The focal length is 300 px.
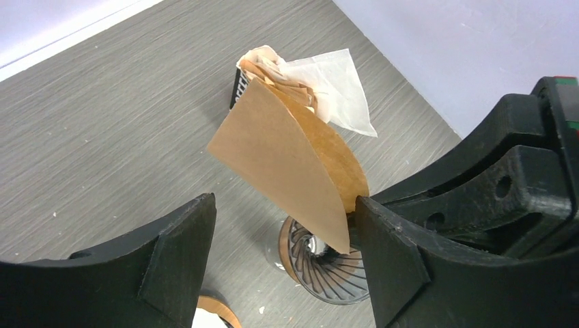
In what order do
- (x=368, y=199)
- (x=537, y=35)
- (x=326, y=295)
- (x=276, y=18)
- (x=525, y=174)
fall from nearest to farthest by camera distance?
(x=525, y=174) → (x=368, y=199) → (x=326, y=295) → (x=537, y=35) → (x=276, y=18)

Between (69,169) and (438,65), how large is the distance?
0.668 metres

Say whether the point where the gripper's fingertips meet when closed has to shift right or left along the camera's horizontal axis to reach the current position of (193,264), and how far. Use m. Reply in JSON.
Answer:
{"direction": "left", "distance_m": 0.035}

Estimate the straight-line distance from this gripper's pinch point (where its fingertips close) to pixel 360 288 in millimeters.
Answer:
187

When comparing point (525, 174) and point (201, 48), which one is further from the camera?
point (201, 48)

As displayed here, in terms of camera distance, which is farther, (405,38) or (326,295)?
(405,38)

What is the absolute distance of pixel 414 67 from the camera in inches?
24.16

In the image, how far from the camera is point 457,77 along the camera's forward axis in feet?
1.875

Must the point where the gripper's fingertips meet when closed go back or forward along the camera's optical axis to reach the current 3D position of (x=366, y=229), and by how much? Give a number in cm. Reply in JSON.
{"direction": "back", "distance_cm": 2.3}

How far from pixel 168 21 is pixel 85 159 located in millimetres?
280

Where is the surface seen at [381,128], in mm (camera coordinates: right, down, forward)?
(180, -74, 576)

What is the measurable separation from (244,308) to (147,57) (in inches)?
17.19

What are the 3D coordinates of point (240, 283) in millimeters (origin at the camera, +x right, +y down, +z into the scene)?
(-73, 176, 440)

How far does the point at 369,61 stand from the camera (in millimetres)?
613

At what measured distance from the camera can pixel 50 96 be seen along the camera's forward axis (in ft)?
1.458

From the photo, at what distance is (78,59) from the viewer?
0.469 meters

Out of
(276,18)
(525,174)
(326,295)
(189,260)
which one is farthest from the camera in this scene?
(276,18)

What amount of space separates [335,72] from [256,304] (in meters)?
0.344

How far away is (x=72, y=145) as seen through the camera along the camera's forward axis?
434 mm

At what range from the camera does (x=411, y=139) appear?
0.586 meters

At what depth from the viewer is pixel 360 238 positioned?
0.450ft

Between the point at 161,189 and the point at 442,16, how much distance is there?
565mm

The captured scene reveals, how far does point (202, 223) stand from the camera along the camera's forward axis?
0.127m

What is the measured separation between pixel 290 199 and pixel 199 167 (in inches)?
13.88

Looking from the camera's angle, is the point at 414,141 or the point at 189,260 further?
the point at 414,141

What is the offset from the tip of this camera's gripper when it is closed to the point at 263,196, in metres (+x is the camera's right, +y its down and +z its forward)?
(-0.039, 0.032, 0.335)

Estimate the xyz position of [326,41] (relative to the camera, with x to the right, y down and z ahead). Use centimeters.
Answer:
(7.6, -25.3, 59.9)
